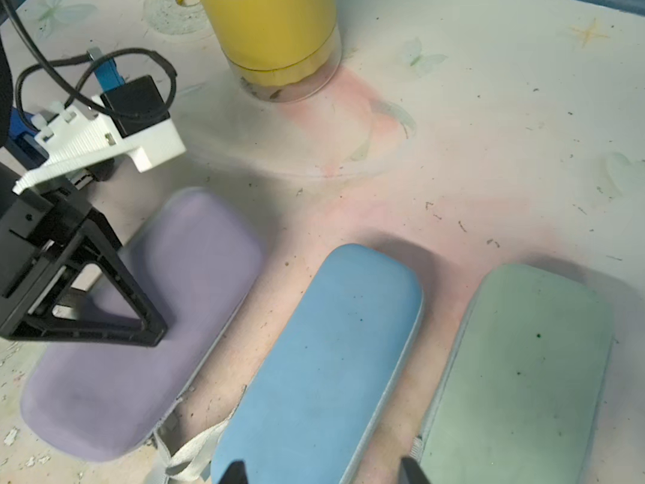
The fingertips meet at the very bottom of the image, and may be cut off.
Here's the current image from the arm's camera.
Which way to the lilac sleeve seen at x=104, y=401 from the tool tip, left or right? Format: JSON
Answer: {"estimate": "left"}
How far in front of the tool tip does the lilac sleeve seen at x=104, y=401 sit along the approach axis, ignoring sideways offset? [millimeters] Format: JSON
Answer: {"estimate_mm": 111}
